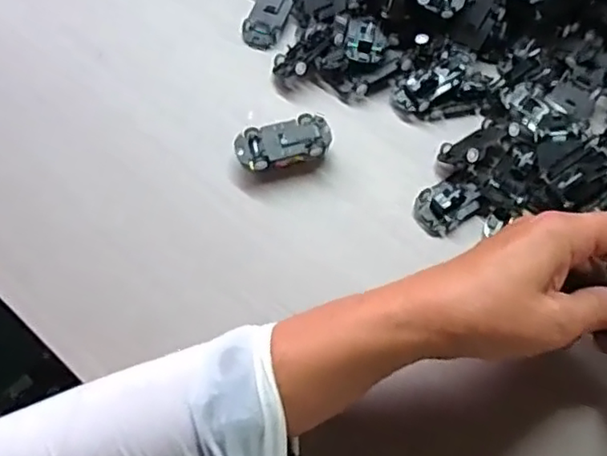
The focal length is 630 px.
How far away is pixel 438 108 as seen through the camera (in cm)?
44.1

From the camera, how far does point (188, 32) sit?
0.496 metres

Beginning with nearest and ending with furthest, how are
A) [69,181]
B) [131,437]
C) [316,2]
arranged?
[131,437]
[69,181]
[316,2]

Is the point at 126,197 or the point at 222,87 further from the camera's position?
the point at 222,87

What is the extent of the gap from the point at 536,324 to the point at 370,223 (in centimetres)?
14.7

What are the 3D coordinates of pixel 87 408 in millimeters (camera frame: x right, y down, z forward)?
(-98, 81, 305)

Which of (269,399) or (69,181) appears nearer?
(269,399)

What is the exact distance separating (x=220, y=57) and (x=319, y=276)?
0.642 ft

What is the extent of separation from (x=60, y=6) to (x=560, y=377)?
446 millimetres

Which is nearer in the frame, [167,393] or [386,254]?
[167,393]

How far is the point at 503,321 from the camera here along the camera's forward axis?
28.3cm

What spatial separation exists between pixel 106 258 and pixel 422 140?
22.2 cm

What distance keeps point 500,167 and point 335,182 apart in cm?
11.1

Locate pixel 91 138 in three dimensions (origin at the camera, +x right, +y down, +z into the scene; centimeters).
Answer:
(-14.3, -6.2, 44.0)

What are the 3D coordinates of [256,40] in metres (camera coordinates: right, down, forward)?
(-0.035, -0.144, 0.479)

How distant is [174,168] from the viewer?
0.431 m

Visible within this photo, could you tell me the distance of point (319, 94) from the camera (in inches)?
18.08

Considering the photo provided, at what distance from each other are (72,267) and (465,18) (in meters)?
0.319

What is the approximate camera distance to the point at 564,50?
44.4 cm

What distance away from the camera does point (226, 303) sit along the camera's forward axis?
0.381 metres

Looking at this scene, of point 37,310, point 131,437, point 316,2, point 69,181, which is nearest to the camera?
point 131,437

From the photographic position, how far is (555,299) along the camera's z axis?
0.292 metres

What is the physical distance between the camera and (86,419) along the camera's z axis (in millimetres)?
300
